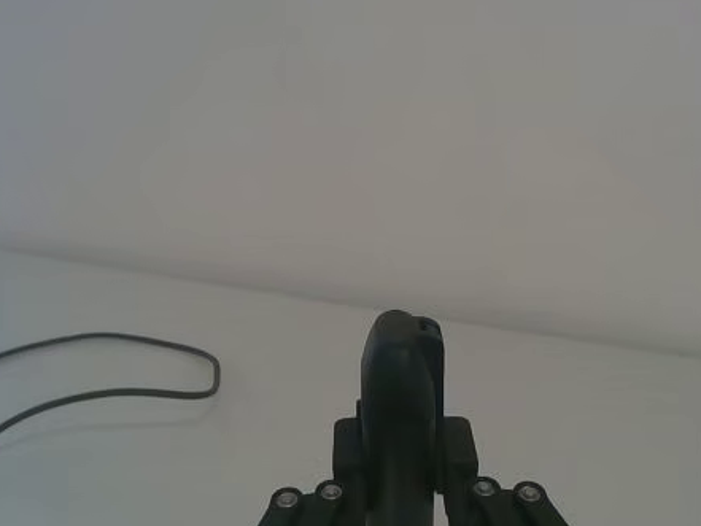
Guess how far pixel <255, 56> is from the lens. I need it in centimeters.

56.9 cm

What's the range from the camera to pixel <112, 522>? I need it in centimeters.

34.9 cm

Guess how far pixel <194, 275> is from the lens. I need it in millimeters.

682 mm

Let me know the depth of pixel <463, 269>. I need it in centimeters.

57.4 cm

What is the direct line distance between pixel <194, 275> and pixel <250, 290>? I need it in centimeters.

7.4 cm

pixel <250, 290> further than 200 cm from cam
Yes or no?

no

